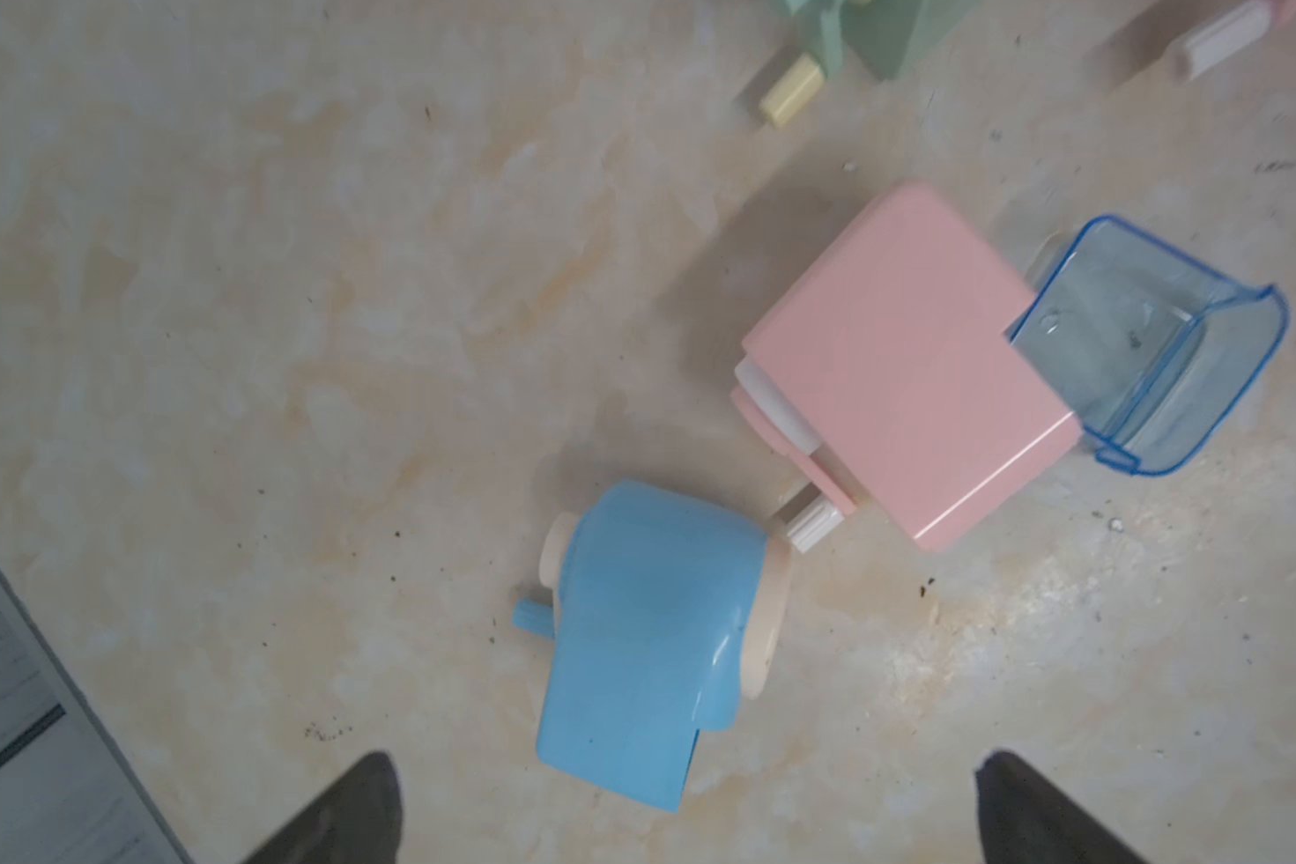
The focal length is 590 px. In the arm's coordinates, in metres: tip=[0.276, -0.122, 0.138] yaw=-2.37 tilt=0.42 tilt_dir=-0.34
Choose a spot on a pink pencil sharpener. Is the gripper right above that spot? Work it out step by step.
Pink pencil sharpener: at (902, 361)
Going straight down, the gripper lands at: (724, 588)
Offset right in the image ~ 0.045 m
Offset up in the image ~ 0.062 m
Image right, in the arm's axes = (cos(yaw), sin(yaw)) = (cos(-2.37), sin(-2.37)) = (-0.717, -0.697)
Image up, in the arm's axes = (-sin(yaw), cos(yaw)) = (0.697, -0.717)
Move = offset right * image right + offset up * image up = 0.045 * (-0.717, -0.697) + 0.062 * (0.697, -0.717) = (0.011, -0.076) m
New position = tip + move = (0.276, -0.122) + (0.011, -0.076) = (0.287, -0.198) m
Length of the move = sqrt(0.011**2 + (-0.076)**2) = 0.077 m
Lined up (within 0.02 m)? 0.077 >= 0.02, so no
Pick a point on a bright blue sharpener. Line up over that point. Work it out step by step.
Bright blue sharpener: at (647, 635)
Going straight down, the gripper lands at: (724, 588)
Offset right in the image ~ -0.022 m
Offset up in the image ~ -0.012 m
Image right, in the arm's axes = (cos(yaw), sin(yaw)) = (cos(-2.37), sin(-2.37)) = (-0.717, -0.697)
Image up, in the arm's axes = (-sin(yaw), cos(yaw)) = (0.697, -0.717)
Move = offset right * image right + offset up * image up = -0.022 * (-0.717, -0.697) + (-0.012) * (0.697, -0.717) = (0.007, 0.024) m
New position = tip + move = (0.276, -0.122) + (0.007, 0.024) = (0.283, -0.098) m
Length of the move = sqrt(0.007**2 + 0.024**2) = 0.025 m
Lined up already (within 0.02 m)? 0.025 >= 0.02, so no
